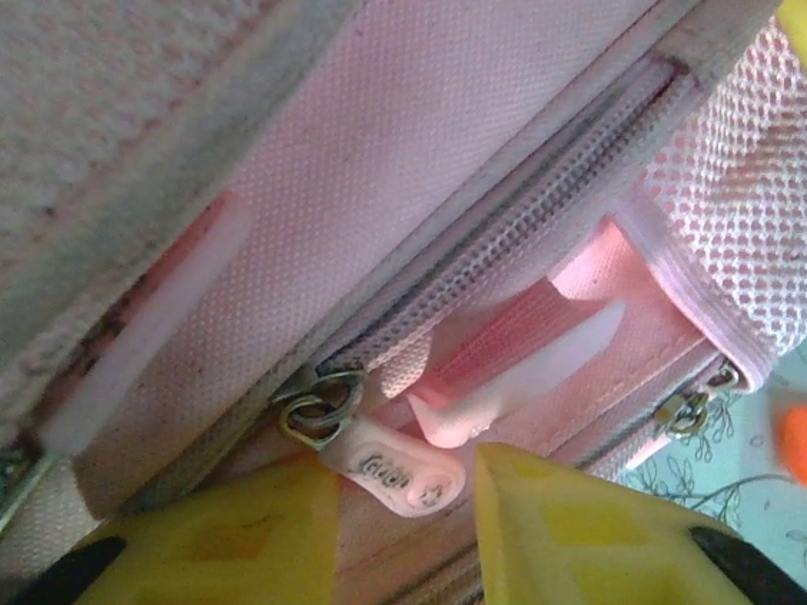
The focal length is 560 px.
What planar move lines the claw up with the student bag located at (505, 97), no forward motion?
Right: 1.4 cm and up: 5.9 cm
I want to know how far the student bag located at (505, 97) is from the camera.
7.9 cm
